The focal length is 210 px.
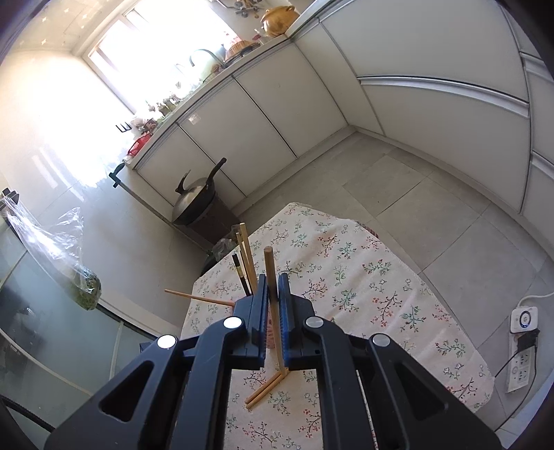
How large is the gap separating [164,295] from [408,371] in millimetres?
958

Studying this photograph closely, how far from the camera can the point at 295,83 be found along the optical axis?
0.99 metres

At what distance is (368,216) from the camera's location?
771 mm

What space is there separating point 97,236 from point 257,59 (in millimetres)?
1147

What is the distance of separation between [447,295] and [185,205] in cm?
109.8

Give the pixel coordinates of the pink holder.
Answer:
[268,332]

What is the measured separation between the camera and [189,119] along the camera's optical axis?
1.01 meters

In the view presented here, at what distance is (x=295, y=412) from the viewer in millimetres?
252

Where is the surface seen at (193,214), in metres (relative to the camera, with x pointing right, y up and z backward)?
(-0.401, 0.073, -1.012)

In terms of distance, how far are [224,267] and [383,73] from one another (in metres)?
0.85

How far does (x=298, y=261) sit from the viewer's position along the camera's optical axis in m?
0.47

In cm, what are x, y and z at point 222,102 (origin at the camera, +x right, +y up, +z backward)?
(-27.8, 68.8, -99.3)

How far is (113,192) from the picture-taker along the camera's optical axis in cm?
83.8

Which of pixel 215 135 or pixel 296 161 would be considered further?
pixel 296 161

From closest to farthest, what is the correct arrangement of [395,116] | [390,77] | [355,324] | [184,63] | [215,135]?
[355,324] < [390,77] < [395,116] < [215,135] < [184,63]

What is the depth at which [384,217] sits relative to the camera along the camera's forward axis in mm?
719

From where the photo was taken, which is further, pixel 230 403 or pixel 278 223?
pixel 278 223

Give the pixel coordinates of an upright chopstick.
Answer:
[271,273]

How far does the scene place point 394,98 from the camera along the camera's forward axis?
1.921ft
